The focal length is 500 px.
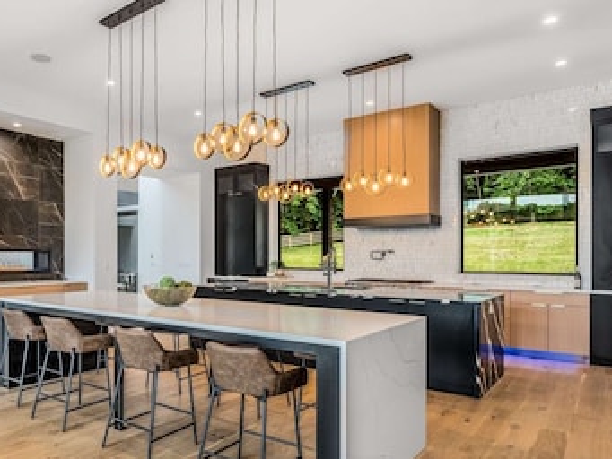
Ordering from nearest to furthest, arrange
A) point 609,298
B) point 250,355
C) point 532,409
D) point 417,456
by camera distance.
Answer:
1. point 250,355
2. point 417,456
3. point 532,409
4. point 609,298

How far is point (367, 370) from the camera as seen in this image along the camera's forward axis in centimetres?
236

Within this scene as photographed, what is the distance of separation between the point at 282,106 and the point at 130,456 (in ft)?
16.5

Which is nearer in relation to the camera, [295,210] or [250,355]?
[250,355]

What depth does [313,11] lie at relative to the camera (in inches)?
164

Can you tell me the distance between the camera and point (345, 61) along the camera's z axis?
17.2 ft

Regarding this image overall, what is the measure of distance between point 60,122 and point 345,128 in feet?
12.2

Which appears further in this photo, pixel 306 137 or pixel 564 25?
pixel 306 137

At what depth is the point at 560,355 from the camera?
6057 mm

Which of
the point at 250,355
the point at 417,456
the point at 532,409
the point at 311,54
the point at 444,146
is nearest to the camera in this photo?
the point at 250,355

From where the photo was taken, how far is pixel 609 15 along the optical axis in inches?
181

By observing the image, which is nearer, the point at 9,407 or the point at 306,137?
the point at 9,407

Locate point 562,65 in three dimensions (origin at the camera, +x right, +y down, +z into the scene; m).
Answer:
(2.41, -1.57, 5.65)

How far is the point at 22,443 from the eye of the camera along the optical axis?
2.69 metres

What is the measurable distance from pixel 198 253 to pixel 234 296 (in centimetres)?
281

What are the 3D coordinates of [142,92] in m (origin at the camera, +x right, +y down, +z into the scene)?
(-1.92, -1.59, 5.73)

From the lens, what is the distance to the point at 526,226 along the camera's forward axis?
6.75m

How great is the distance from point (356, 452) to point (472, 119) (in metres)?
5.53

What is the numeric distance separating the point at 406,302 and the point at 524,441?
1443 mm

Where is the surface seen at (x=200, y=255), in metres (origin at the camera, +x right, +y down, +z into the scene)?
(-1.78, 0.44, 8.14)

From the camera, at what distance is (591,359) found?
5.85 m

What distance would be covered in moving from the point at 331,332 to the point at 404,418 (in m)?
0.80

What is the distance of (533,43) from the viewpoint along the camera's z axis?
508 centimetres
